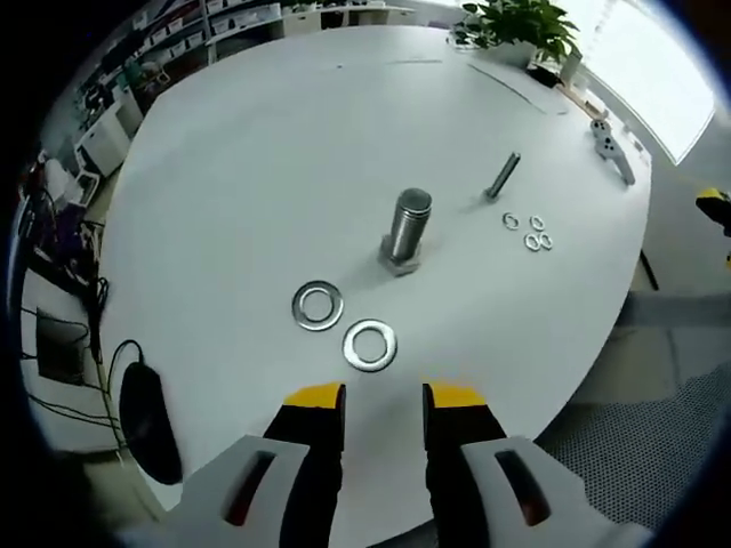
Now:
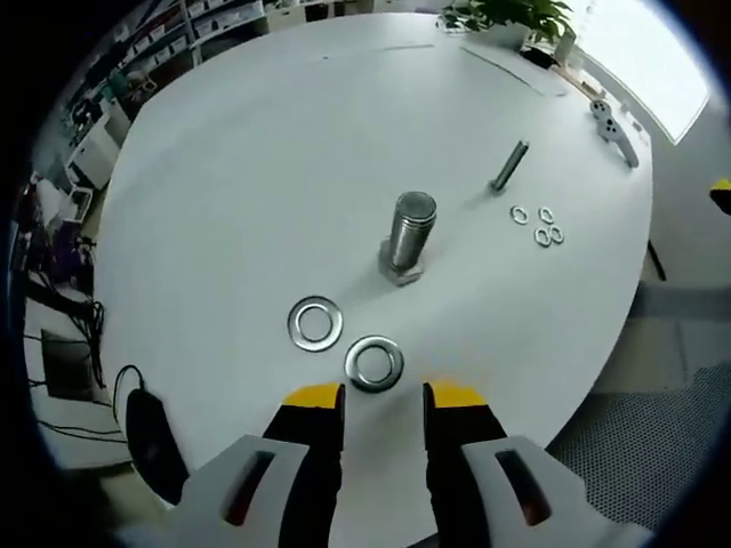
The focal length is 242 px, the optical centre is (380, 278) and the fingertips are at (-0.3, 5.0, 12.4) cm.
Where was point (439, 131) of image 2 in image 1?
[440, 142]
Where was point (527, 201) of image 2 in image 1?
[519, 209]
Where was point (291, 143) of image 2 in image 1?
[302, 144]
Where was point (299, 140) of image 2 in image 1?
[309, 143]
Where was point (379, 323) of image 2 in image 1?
[377, 308]
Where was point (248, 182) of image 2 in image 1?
[259, 177]
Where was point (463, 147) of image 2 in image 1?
[461, 157]
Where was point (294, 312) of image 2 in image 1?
[298, 294]
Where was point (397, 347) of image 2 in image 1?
[392, 332]
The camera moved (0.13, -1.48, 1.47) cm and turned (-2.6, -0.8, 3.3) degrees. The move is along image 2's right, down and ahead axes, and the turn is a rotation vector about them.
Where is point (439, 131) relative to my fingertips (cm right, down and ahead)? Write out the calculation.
Match in image 1: (440, 142)
Lens distortion: too large to triangulate
Estimated depth ≈ 21.3 cm
Right of the camera ≈ 6.1 cm
Down from the camera ≈ -15.2 cm
From the fingertips = (right, down, depth) - fingertips = (6.1, -15.2, 21.3) - (-0.3, 5.0, 12.4) = (6.4, -20.2, 8.9) cm
Would closing now pinch that exact spot? no
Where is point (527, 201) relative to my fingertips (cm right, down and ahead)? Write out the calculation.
Match in image 1: (519, 209)
Lens distortion: too large to triangulate
Estimated depth ≈ 18.9 cm
Right of the camera ≈ 13.8 cm
Down from the camera ≈ -7.2 cm
From the fingertips = (right, down, depth) - fingertips = (13.8, -7.2, 18.9) - (-0.3, 5.0, 12.4) = (14.1, -12.2, 6.5) cm
Would closing now pinch that exact spot? no
